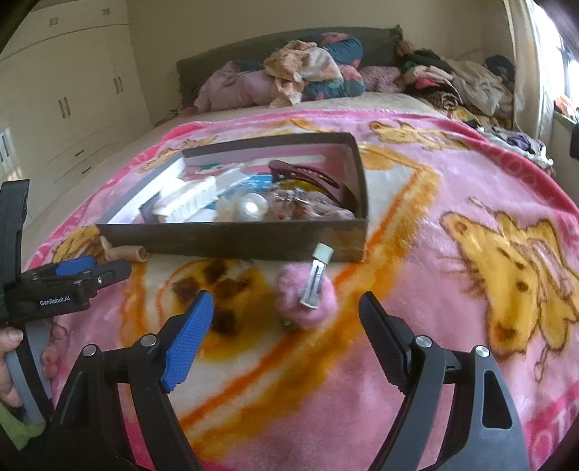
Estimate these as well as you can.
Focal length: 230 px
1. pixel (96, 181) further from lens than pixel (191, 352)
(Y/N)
Y
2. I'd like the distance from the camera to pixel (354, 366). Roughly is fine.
4 inches
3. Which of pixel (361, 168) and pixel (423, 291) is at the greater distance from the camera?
Pixel (361, 168)
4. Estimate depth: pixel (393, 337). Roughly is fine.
3 inches
